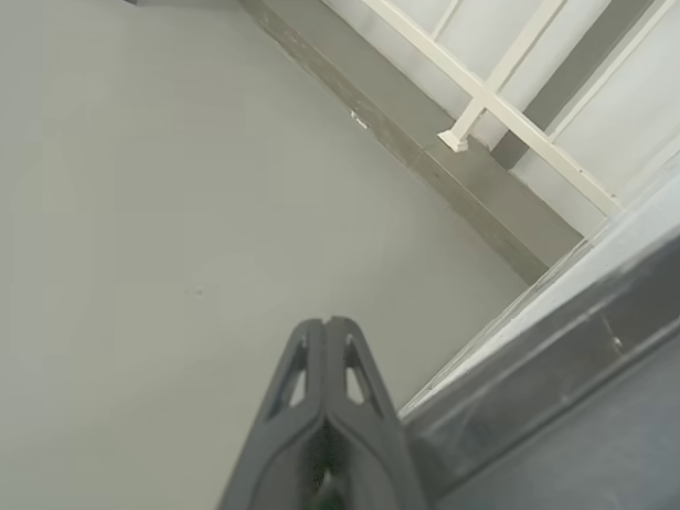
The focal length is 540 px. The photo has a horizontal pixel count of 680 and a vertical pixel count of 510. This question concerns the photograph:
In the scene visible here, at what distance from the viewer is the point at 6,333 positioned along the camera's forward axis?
66.4 centimetres

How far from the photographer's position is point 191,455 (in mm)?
696

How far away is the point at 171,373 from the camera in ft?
2.48

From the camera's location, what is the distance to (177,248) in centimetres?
89.6

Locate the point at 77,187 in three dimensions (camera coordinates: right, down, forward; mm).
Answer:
(-433, -112, 869)

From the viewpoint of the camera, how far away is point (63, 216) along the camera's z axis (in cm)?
82.0

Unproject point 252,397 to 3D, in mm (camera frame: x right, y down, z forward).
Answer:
(-129, 213, 794)

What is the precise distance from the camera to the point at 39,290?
72.4 cm

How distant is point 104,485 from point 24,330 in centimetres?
22.5

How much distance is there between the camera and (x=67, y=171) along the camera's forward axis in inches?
34.52

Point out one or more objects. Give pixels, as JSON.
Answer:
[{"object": "white railing", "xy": [511, 59]}]

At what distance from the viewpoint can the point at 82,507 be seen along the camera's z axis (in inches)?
23.35
